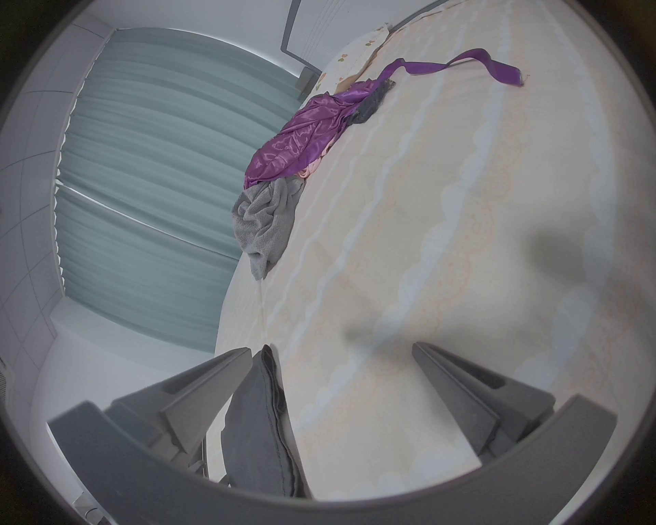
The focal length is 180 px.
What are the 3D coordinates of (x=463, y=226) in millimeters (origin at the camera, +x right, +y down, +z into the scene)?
(73, -20, 80)

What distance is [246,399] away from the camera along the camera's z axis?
19.3cm

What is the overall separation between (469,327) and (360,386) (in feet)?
0.242

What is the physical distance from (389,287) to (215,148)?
64.57 inches

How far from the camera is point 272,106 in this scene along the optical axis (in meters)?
1.091

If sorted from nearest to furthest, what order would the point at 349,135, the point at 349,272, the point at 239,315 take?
the point at 349,272, the point at 349,135, the point at 239,315

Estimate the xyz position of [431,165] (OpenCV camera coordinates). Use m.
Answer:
(0.076, -0.072, 0.109)

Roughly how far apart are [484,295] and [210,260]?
6.256ft

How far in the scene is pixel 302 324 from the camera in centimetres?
18.2

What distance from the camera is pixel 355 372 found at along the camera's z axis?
0.346 ft

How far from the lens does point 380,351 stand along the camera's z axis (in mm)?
98

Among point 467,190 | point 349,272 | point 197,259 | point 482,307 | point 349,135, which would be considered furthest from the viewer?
point 197,259

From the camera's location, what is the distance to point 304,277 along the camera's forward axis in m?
0.213

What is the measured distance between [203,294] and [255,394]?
6.428ft

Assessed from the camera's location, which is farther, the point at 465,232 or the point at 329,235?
the point at 329,235

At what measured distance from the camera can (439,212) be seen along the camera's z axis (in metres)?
0.095

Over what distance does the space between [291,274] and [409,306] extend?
185 millimetres

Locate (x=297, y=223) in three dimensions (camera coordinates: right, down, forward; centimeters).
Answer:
(-5.5, -7.2, 31.5)

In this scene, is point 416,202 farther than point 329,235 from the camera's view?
No

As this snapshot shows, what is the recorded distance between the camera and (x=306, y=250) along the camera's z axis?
9.32 inches

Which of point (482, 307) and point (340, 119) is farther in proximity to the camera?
point (340, 119)

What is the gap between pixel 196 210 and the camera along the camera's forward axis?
128.2cm

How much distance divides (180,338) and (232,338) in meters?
2.222
